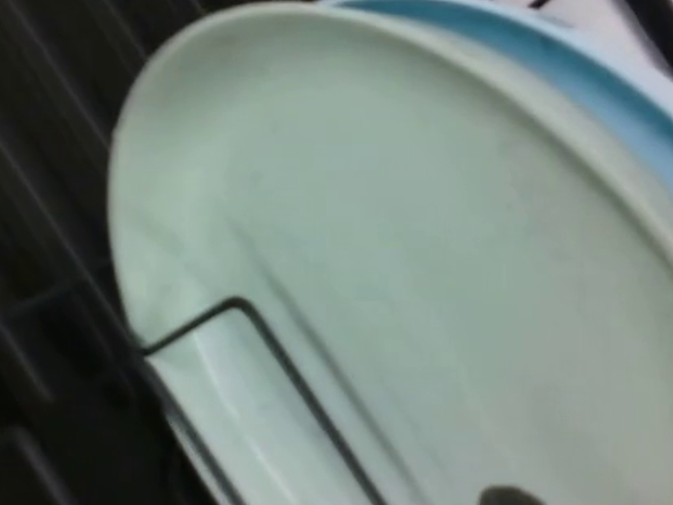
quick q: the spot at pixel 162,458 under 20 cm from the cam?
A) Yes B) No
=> B
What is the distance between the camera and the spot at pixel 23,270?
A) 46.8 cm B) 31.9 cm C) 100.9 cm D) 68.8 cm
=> B
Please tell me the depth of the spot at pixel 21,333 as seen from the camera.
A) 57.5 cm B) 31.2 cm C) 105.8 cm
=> B
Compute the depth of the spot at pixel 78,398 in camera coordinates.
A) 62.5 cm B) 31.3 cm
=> B
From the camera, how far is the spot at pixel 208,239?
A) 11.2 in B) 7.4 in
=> A
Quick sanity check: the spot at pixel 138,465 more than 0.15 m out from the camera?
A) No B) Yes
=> B
